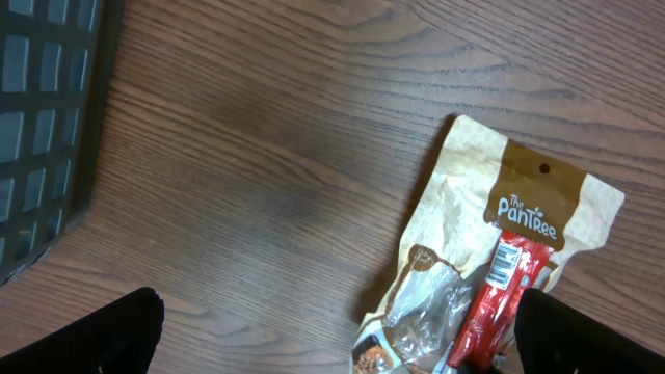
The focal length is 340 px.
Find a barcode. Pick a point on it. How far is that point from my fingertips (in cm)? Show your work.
Where the fingertips would meet: pixel (330, 307), depth ≈ 9.5 cm
Barcode: pixel (506, 258), depth ≈ 25.0 cm
Ahead = object depth - fingertip depth = 25.0 - 9.5 = 15.5 cm
Right of the fingertips ≈ 12.9 cm
Down from the fingertips ≈ 1.8 cm
Straight-line distance = √(ahead² + right² + down²) = √(15.5² + 12.9² + 1.8²) = 20.2 cm
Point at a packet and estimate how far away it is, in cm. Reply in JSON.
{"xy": [504, 193], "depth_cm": 24.8}
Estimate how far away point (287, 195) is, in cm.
27.1
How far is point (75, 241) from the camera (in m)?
0.286
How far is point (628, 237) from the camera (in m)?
0.272
